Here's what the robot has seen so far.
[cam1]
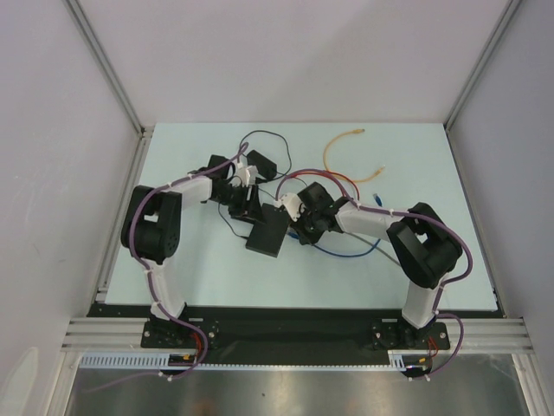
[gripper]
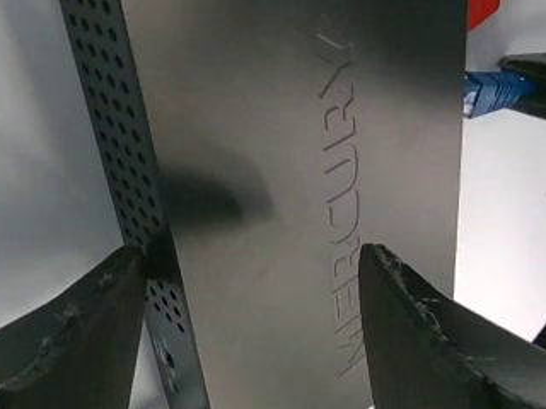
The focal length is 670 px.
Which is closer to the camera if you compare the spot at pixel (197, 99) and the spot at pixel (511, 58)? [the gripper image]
The spot at pixel (197, 99)
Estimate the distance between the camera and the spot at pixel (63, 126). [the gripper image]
134mm
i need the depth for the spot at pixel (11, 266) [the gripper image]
138mm
